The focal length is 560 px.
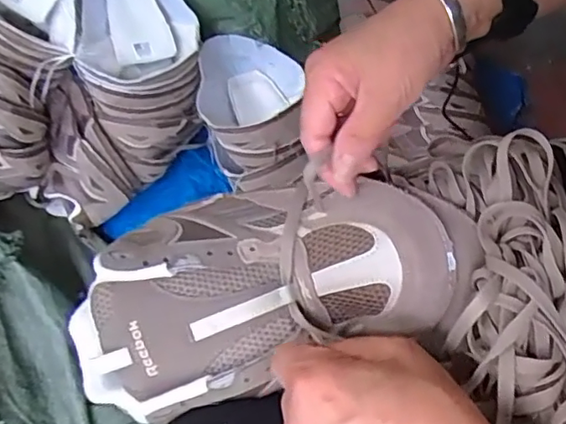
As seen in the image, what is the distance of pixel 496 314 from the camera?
293 millimetres

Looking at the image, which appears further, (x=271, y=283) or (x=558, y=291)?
(x=271, y=283)

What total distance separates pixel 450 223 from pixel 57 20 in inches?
30.00

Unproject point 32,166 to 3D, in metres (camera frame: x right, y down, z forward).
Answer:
(-0.353, -0.071, 0.869)

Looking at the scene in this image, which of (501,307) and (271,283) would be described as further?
(271,283)

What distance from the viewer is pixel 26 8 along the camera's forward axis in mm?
884

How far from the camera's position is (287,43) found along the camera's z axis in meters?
0.933

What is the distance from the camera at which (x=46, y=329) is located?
2.724 feet

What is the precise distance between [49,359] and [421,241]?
65.6 centimetres

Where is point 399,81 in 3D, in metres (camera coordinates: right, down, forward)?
(0.065, -0.073, 0.301)

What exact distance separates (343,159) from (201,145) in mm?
710

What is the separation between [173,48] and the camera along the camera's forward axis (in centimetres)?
91.7

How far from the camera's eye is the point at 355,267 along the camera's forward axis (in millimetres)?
323

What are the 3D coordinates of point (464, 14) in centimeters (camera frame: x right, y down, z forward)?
(10.5, -11.5, 30.2)

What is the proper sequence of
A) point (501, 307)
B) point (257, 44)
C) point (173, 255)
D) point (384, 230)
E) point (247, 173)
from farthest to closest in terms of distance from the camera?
point (257, 44) > point (247, 173) > point (173, 255) > point (384, 230) > point (501, 307)

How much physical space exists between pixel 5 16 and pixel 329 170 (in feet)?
2.486

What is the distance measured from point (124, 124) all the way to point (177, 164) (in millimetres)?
126

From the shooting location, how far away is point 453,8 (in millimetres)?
300

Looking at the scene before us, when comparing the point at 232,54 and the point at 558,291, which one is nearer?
the point at 558,291

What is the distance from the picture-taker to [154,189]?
0.994 meters

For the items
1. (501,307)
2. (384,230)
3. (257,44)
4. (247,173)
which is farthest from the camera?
(257,44)

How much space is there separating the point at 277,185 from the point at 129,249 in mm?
444

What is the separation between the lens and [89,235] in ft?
3.074
